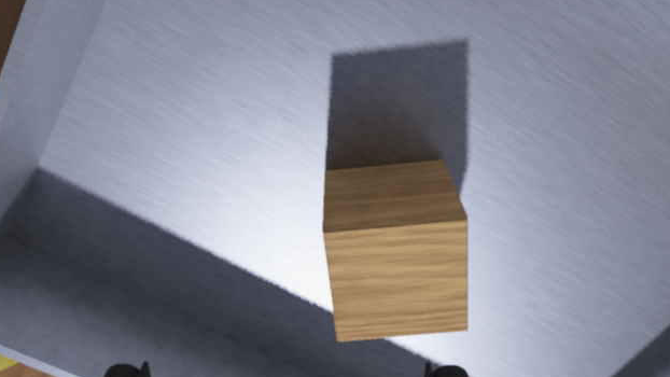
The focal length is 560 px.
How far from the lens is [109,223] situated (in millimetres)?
226

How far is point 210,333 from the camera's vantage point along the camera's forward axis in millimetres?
249

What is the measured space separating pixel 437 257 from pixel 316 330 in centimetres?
9.3

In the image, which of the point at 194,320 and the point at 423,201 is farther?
the point at 194,320

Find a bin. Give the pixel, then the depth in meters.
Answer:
(235,143), 0.210 meters

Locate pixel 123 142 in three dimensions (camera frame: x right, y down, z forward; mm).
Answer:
(-80, -17, 210)

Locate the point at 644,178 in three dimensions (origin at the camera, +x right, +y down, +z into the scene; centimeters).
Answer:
(12.1, -0.4, 21.7)

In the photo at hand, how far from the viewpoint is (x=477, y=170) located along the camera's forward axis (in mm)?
215

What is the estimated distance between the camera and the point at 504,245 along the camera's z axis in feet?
0.756

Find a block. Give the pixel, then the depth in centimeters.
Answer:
[395,251], 17.8 centimeters

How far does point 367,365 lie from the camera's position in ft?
0.854

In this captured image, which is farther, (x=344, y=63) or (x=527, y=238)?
(x=527, y=238)

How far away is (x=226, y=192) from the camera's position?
0.219m

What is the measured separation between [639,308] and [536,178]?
0.084 m

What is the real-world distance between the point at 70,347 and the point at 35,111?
0.088 meters

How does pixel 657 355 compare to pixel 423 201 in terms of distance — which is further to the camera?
pixel 657 355

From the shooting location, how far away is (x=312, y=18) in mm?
190

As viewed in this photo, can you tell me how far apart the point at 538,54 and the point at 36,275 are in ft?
0.686

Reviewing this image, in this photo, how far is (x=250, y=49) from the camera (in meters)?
0.194
